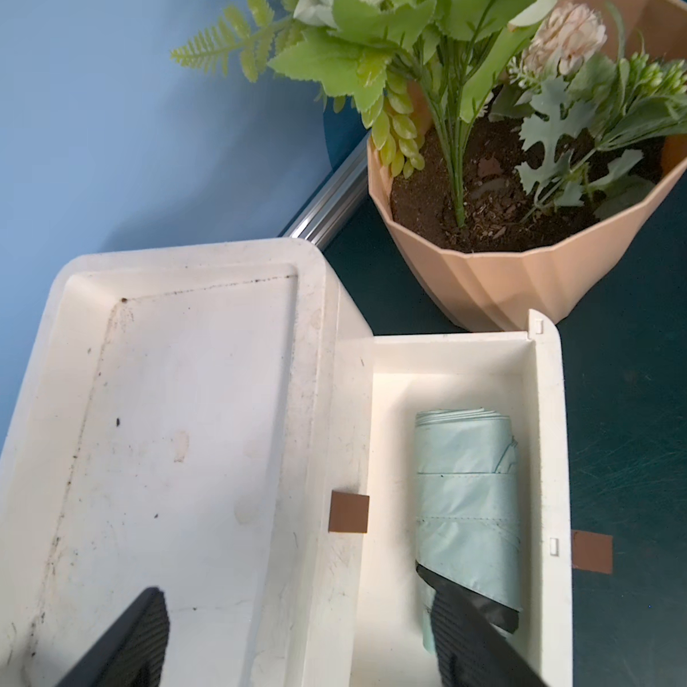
Counting only the direction the gripper points, the open drawer at (548,445) is ahead of the jaw tips by 12 cm.
The arm's lateral step to align the jaws with the open drawer at (548,445) is 15 cm to the right.
